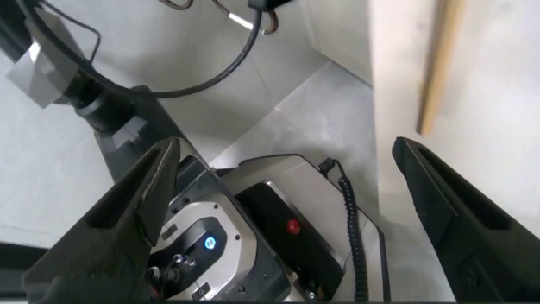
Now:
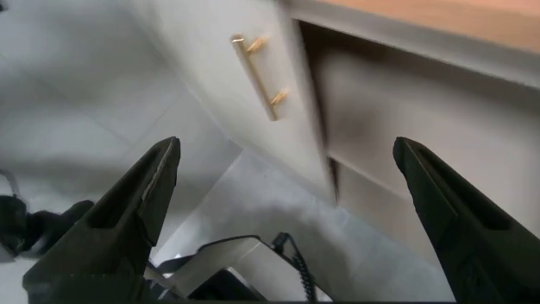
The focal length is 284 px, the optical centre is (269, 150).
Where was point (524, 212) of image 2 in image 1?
out of view
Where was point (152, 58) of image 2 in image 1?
out of view
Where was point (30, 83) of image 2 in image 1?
out of view
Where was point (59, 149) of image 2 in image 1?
out of view
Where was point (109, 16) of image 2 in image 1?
out of view
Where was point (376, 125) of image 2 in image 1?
out of view
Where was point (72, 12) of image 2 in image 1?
out of view
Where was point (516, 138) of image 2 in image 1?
out of view
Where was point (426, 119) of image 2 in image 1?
out of view
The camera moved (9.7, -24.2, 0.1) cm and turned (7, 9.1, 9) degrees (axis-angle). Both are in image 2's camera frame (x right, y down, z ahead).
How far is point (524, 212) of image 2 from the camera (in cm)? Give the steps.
Match in image 1: out of view, so can't triangulate
Depth by eye ≈ 40.2 cm
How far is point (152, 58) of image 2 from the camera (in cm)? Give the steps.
Match in image 1: out of view, so can't triangulate
Depth by eye ≈ 61.2 cm
